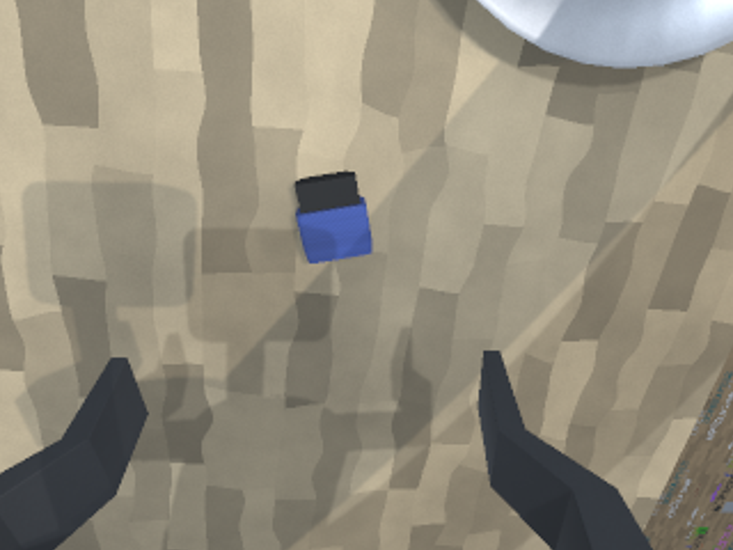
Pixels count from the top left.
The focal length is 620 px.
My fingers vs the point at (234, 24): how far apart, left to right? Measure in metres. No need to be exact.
0.03 metres to the left
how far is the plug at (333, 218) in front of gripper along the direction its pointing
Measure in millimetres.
87 millimetres
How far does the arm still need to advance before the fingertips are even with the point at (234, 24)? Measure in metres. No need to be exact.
0.10 metres
